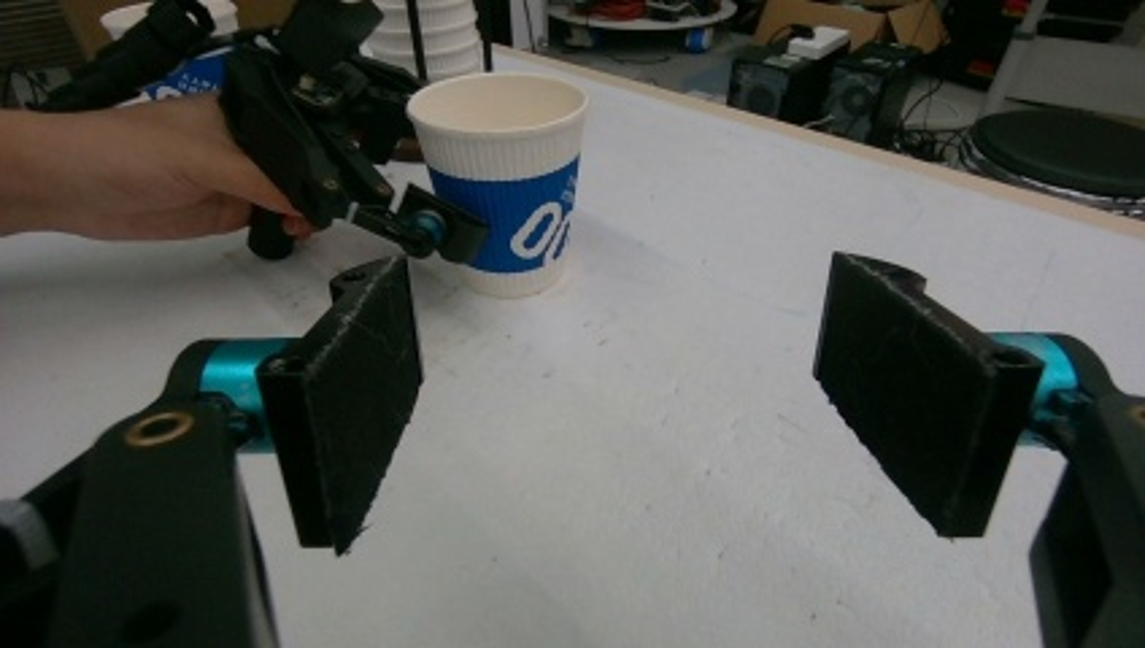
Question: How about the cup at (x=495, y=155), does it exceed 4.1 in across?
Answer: No.

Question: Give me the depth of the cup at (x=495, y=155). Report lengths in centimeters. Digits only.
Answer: 24.2

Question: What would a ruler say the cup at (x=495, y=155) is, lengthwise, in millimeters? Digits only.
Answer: 109

